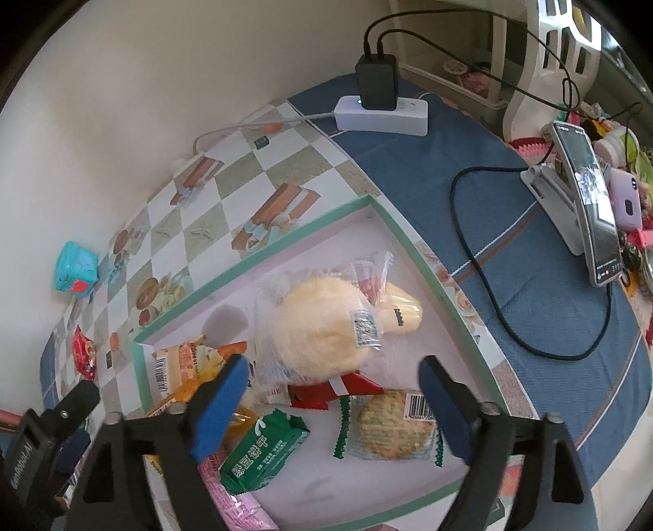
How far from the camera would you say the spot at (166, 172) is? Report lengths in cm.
33.8
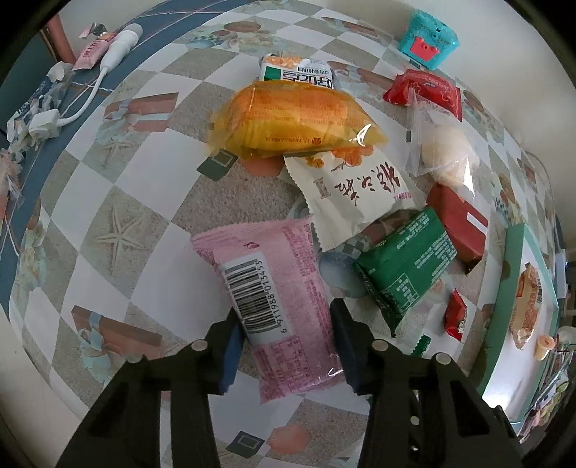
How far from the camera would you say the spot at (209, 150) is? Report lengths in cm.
14.3
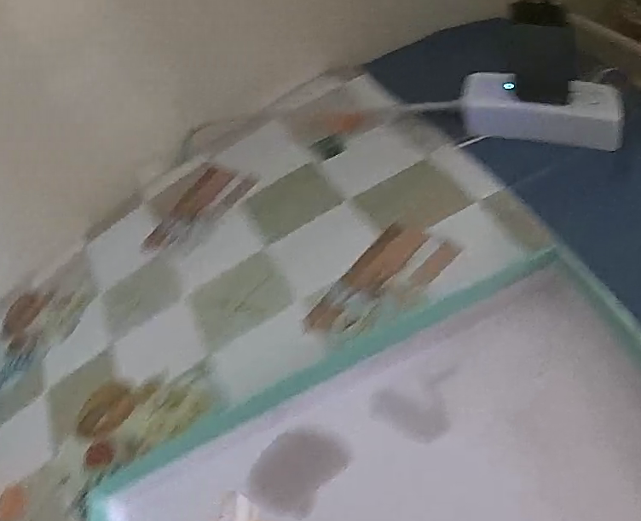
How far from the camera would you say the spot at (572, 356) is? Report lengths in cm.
24.8
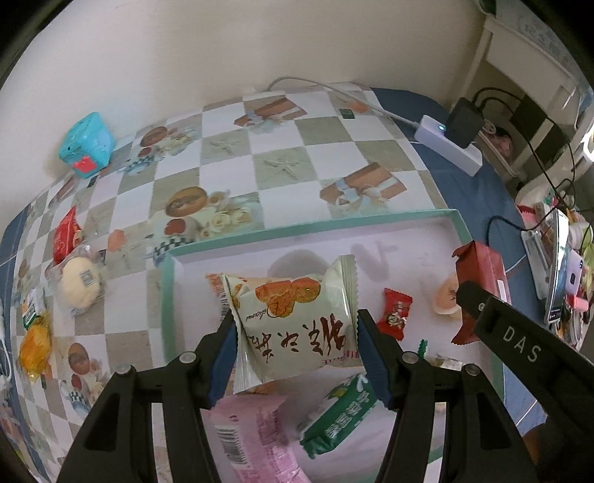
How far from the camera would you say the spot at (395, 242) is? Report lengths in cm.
21.3
